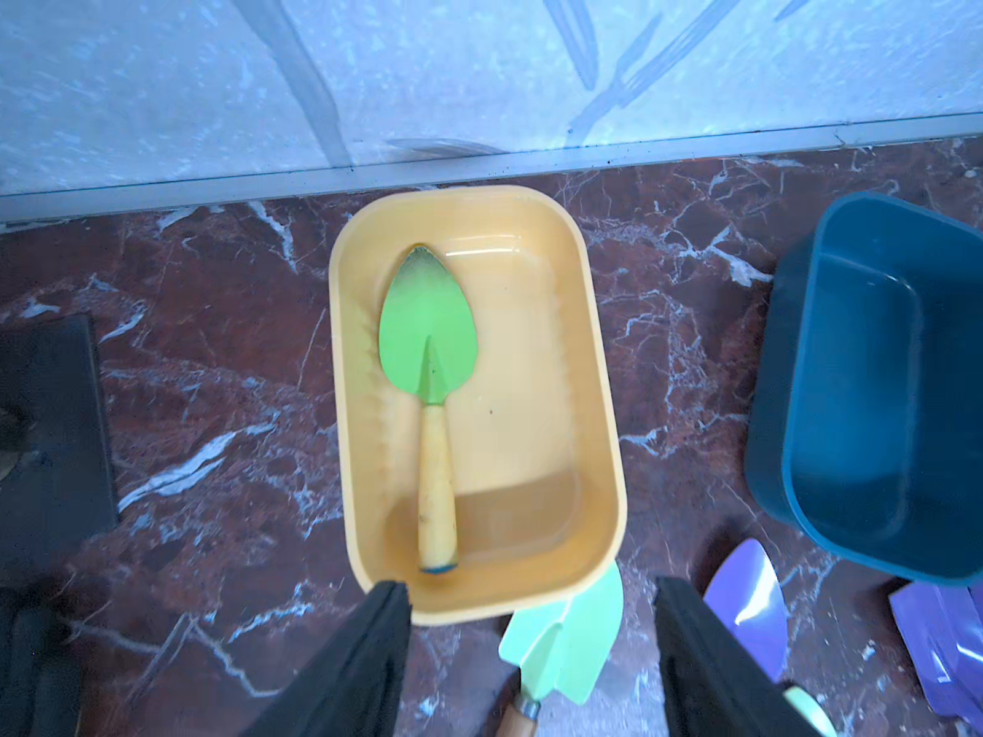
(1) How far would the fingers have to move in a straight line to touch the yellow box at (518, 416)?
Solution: 21.8 cm
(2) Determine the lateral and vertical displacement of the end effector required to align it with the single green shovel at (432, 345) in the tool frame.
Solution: 7.2 cm to the left, 3.8 cm down
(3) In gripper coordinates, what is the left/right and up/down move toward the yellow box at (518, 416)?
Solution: 0.8 cm to the left, 8.5 cm down
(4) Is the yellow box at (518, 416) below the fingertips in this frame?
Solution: no
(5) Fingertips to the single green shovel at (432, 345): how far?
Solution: 23.3 cm
